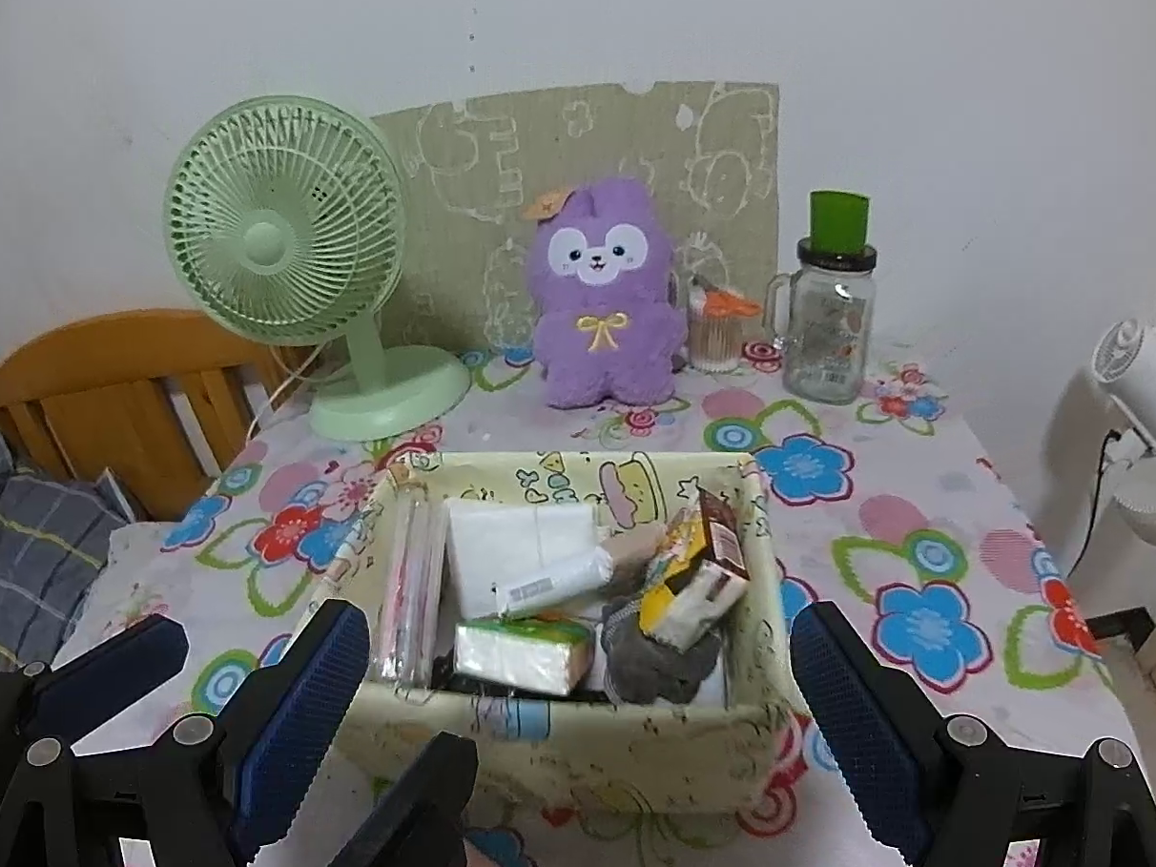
Does the purple plush at (611, 335) fit in 20 cm of space side to side? Yep
Out of the box at (665, 761) and the green fan at (283, 206), which one is the farther away? The green fan
Which is farther out, the purple plush at (611, 335) or the wooden headboard at (82, 403)? The wooden headboard
